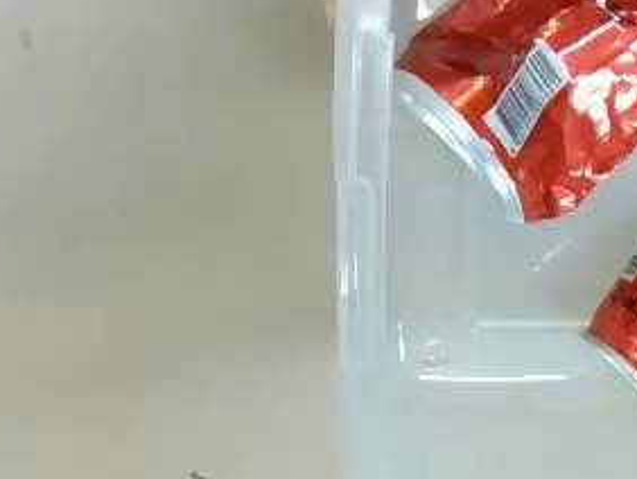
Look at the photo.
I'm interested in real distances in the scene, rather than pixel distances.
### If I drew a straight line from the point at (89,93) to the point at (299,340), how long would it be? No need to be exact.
Roughly 14 centimeters in a straight line.

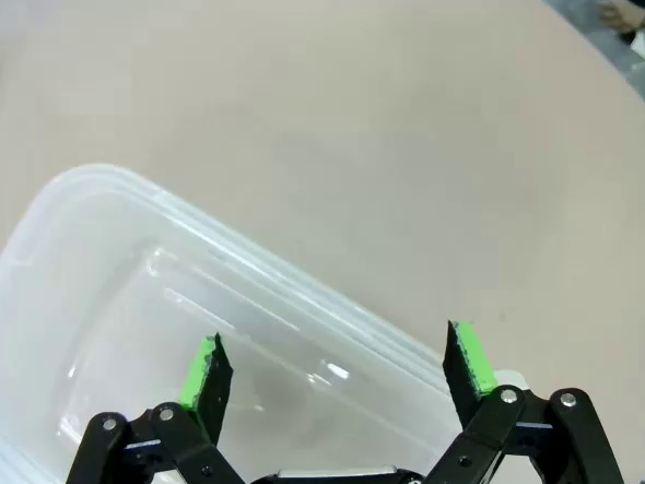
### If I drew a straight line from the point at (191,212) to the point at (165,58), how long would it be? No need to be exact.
Roughly 12 centimeters in a straight line.

